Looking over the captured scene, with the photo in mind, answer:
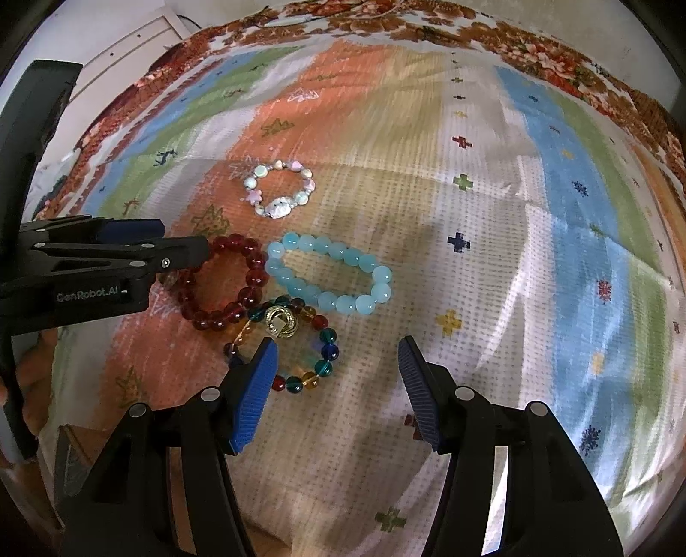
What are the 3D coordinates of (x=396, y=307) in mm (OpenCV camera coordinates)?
(32, 16, 151)

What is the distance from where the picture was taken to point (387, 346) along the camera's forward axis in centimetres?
14.2

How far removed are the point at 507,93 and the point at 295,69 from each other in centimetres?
33.2

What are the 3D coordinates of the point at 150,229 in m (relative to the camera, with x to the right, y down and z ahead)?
(-0.143, -0.038, 0.157)

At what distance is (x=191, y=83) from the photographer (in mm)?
384

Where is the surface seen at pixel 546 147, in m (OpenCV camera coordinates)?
(0.229, -0.150, 0.200)

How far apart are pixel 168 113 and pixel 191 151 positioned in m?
0.214

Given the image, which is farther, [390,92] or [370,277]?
[390,92]

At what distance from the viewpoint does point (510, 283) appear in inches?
5.76

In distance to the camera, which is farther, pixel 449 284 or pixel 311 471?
pixel 449 284

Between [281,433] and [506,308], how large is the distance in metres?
0.152

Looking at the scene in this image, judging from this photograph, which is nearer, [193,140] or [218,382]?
[218,382]

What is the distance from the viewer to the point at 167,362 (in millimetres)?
148

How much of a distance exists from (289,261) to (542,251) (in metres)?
0.183

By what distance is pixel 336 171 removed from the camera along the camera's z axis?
20.1 cm

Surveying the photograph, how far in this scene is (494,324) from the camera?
0.138 metres

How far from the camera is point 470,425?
60mm

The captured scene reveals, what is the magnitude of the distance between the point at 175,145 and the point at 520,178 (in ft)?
1.278

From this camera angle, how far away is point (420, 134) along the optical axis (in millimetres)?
212

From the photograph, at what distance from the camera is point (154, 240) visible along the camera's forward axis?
10.9cm

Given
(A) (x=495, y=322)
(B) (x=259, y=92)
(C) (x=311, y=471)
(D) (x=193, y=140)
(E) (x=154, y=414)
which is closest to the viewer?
(E) (x=154, y=414)

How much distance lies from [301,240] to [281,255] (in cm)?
1.6

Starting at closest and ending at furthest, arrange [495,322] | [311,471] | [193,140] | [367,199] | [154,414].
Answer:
[154,414] < [311,471] < [495,322] < [367,199] < [193,140]
